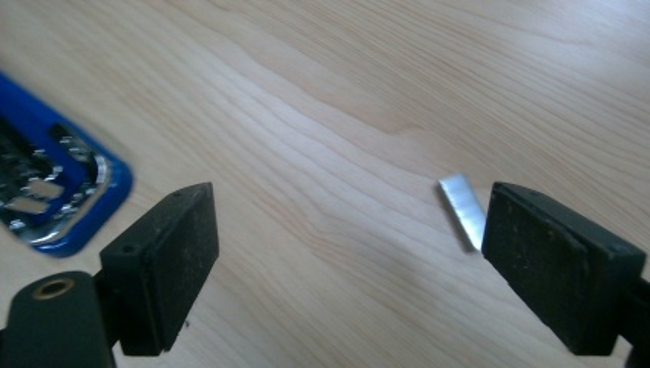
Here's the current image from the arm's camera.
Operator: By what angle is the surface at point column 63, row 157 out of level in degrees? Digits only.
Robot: 8
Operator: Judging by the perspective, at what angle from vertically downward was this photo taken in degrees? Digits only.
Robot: 17
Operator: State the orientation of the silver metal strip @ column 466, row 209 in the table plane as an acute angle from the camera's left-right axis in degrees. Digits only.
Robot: 70
